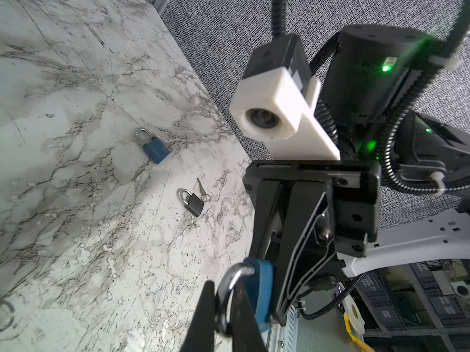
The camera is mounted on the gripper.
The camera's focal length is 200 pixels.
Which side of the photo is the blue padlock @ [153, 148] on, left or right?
left
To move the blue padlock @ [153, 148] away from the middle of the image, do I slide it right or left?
left
